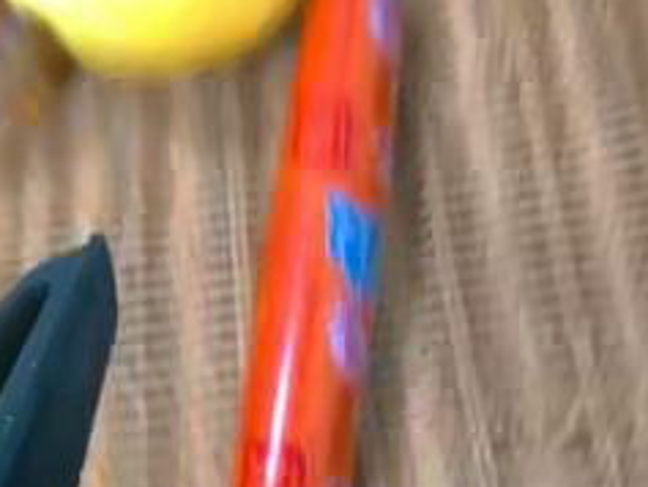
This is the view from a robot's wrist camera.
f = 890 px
[request] What distance separates the orange-red sausage seen at [310, 288] from the camera?
A. 6 in
B. 4 in
C. 8 in
[reply] C
[request] Which one is farther, camera-wise: the point at [422, 45] or the point at [419, 365]?
A. the point at [422, 45]
B. the point at [419, 365]
[reply] A
[request] What is the direct line distance between the point at [455, 1] and the orange-red sausage seen at [310, 288]?
A. 5 in
B. 2 in
[reply] A
